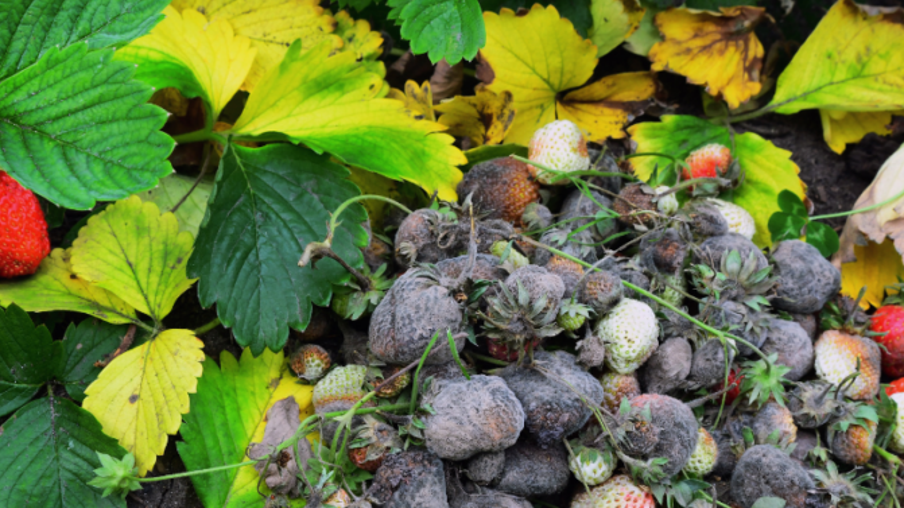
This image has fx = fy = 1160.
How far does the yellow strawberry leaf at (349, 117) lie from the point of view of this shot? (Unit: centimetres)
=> about 34.2 cm
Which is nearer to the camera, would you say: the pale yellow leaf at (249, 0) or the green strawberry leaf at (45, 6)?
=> the green strawberry leaf
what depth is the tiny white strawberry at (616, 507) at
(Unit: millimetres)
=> about 301 mm
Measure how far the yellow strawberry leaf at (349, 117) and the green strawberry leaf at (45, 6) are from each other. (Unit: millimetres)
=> about 91 mm
